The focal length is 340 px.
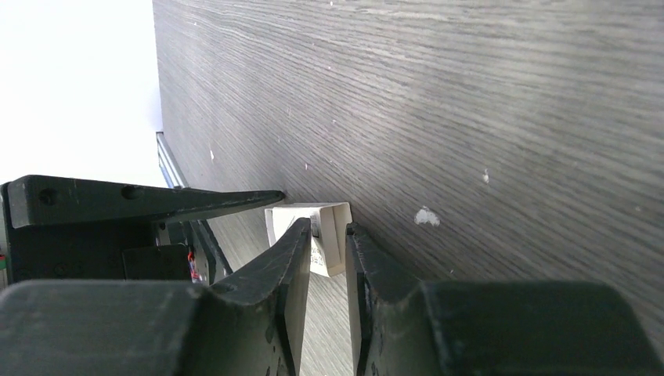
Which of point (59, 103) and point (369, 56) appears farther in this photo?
point (59, 103)

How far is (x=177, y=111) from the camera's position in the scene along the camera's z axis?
470 mm

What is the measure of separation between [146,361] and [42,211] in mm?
154

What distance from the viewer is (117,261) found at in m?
0.178

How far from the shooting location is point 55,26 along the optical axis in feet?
1.712

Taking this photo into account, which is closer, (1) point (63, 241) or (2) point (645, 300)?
(2) point (645, 300)

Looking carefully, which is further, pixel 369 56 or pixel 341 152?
pixel 341 152

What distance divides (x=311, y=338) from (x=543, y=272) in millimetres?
157

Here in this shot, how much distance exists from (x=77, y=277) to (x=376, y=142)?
0.153 m

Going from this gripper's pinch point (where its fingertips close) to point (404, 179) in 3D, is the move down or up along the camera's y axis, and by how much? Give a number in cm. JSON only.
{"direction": "up", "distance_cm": 2.0}

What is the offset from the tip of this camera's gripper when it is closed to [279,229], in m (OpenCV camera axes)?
(-0.025, 0.004, 0.029)

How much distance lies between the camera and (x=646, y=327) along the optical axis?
0.230 feet

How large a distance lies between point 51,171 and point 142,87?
0.741 feet

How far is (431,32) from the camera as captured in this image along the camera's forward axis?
0.103m

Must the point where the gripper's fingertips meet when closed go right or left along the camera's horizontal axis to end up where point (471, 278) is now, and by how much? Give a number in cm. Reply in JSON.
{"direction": "right", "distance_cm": 4.6}

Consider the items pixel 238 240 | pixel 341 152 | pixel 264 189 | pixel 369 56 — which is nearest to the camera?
pixel 369 56

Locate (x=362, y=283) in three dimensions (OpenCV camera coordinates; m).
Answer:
(0.007, 0.022, 0.080)

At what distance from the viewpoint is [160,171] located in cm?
72.3

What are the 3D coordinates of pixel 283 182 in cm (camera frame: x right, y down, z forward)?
(-3.2, -0.4, 21.0)

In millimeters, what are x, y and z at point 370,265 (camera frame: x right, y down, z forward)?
(10, 21, 91)

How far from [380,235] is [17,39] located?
665 mm

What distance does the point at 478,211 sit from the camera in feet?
0.325

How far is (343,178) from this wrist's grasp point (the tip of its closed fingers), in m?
0.023

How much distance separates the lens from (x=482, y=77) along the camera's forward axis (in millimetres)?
92

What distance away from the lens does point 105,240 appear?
0.567 ft

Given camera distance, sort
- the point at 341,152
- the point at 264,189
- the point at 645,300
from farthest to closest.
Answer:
the point at 264,189, the point at 341,152, the point at 645,300

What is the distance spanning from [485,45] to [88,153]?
74.0 centimetres
